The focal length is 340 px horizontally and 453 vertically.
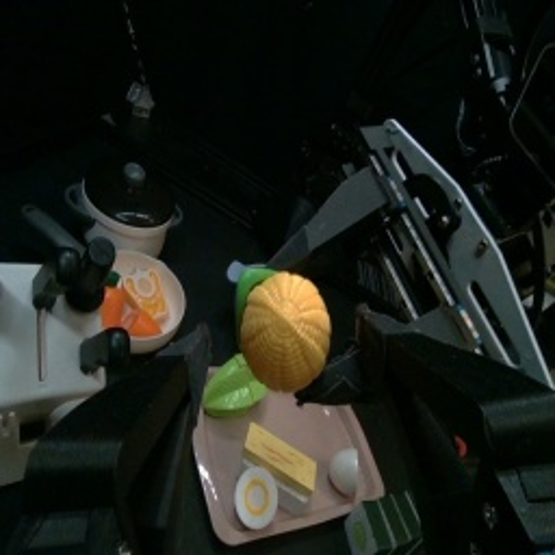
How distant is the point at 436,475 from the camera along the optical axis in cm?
10.4

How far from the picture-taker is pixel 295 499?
0.322 metres

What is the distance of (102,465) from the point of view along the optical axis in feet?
0.229

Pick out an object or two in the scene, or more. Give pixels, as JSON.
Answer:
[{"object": "green husk leaf", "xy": [235, 386]}, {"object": "cob", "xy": [285, 330]}, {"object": "pink tray", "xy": [217, 445]}]

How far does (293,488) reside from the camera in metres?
0.322

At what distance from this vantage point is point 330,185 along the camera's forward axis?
63.7 centimetres

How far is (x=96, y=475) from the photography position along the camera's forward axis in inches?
2.72

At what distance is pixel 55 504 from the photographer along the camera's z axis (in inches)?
2.70
